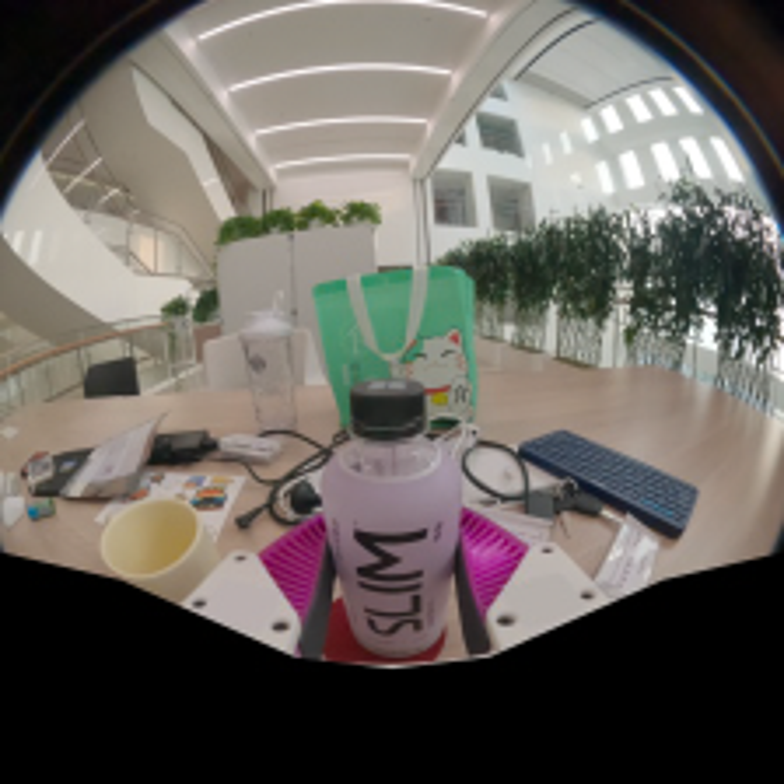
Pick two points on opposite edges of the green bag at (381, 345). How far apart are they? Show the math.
True size ≈ 24.1 cm
Endpoints: (323, 349), (470, 341)
Apparent size = √((470 - 323)² + (349 - 341)²) = 147 px
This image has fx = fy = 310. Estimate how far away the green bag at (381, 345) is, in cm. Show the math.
Distance from the camera = focal length × true size / apparent size = 310 × 24.1 / 147 = 50.8 cm
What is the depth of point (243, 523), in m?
0.266
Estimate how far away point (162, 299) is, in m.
3.814
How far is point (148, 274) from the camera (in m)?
3.336
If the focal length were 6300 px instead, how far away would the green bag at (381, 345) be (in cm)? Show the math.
Distance from the camera = focal length × true size / apparent size = 6300 × 24.1 / 147 = 1032.9 cm
